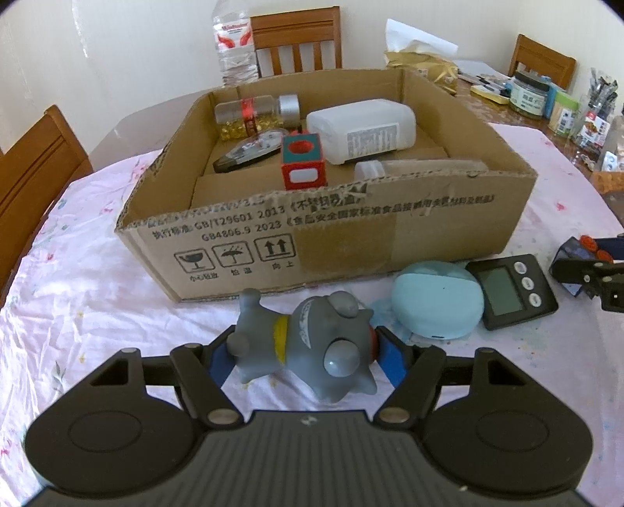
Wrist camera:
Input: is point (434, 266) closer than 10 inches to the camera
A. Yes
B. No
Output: A
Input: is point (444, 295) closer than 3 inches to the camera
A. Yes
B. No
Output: B
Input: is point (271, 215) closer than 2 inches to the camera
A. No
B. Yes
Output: A
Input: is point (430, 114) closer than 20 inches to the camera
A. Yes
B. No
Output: A
